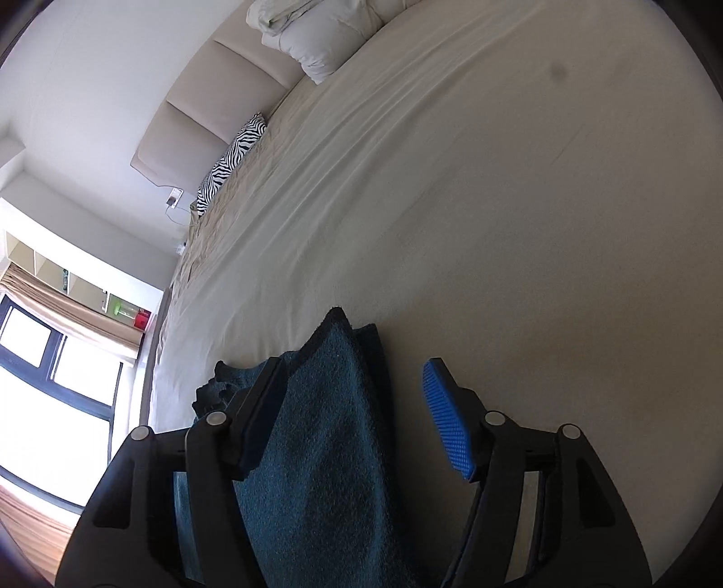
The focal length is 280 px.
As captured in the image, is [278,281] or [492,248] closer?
[492,248]

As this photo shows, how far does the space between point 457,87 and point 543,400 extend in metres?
0.295

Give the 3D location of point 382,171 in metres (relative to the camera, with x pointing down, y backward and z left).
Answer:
(-0.117, -0.254, -0.028)

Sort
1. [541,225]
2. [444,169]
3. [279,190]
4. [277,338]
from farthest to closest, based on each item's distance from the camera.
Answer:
[279,190] → [277,338] → [444,169] → [541,225]

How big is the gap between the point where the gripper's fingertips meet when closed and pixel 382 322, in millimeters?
61

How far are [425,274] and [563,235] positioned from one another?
91mm

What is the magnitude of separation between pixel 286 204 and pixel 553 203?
36.3 cm

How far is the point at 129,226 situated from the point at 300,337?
8.330 ft

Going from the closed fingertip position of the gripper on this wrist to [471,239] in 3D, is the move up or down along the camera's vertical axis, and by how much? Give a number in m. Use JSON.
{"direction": "up", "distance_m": 0.069}

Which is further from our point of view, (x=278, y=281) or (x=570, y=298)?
(x=278, y=281)

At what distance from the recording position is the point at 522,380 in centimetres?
11.1

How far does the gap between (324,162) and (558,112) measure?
0.309 m

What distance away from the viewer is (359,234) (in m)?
0.241

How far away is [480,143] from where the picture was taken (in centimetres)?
18.1

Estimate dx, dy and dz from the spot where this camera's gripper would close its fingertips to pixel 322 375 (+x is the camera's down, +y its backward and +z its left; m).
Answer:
(0.026, -0.076, 0.025)

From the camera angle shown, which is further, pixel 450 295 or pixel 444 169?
pixel 444 169

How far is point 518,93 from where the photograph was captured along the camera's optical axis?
0.166m

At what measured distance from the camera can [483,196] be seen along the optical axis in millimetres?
164

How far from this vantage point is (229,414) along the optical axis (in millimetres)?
74

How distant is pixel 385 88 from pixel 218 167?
123.9 cm

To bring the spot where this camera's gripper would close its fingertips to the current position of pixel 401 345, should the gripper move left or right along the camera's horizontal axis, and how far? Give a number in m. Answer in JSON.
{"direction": "right", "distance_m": 0.027}

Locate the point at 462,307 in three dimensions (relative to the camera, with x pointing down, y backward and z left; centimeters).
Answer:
(0.9, -14.9, -6.1)

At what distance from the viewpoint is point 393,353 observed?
0.557ft

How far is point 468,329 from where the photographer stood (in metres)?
0.141

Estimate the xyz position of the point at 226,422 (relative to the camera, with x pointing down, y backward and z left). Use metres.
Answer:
(0.038, -0.069, 0.037)

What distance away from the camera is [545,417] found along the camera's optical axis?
95mm

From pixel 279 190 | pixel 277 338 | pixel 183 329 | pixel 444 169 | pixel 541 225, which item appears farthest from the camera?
pixel 183 329
